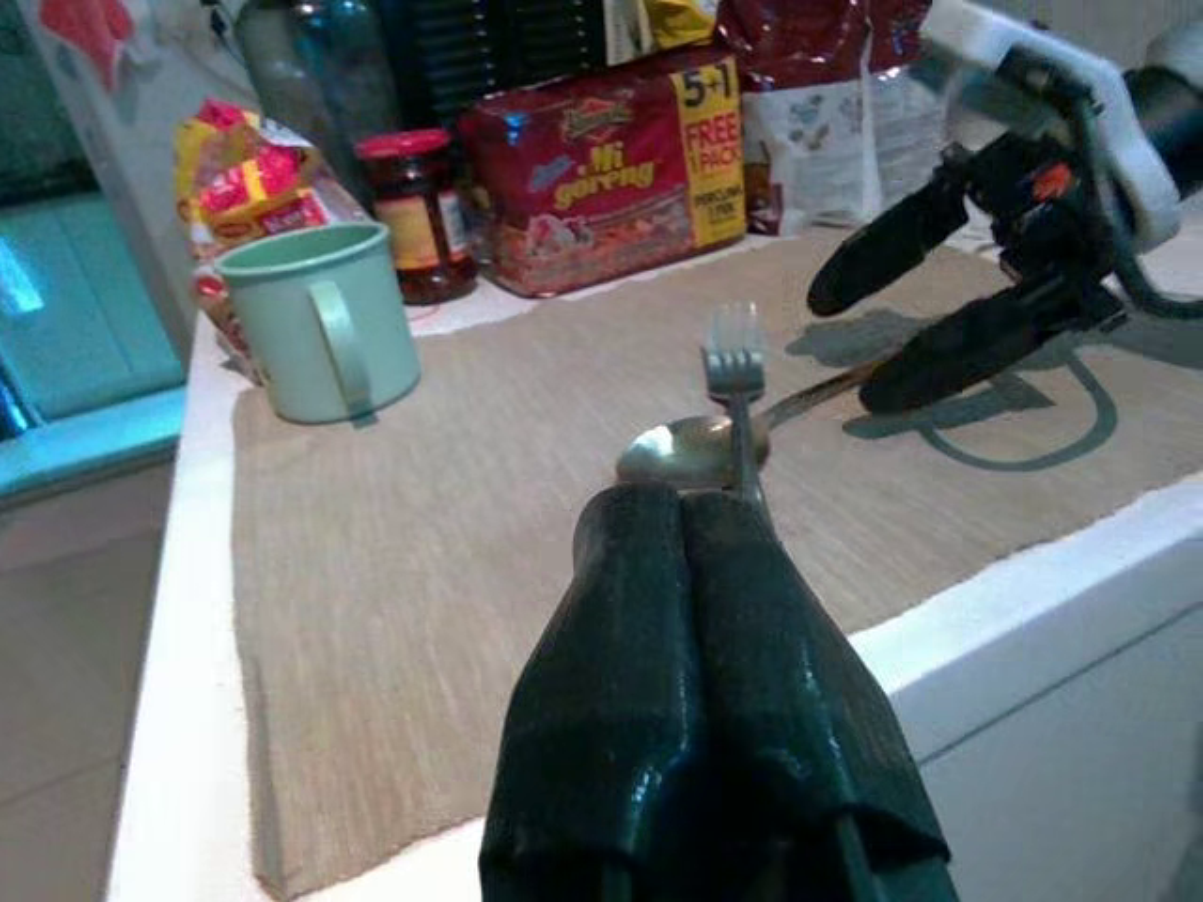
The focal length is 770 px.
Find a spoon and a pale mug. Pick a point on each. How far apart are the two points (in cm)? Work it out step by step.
Spoon: pixel (683, 451), depth ≈ 29.3 cm
Pale mug: pixel (314, 295), depth ≈ 33.2 cm
Gap across the image ≈ 17.0 cm
Depth gap = 33.2 − 29.3 = 3.9 cm
Total distance = √(gap across the image² + depth gap²) = √(17.0² + 3.9²) = 17.4 cm
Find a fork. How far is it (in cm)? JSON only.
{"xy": [734, 352], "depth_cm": 35.4}
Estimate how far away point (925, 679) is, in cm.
19.5
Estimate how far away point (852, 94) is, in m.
0.510
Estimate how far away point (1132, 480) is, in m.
0.248
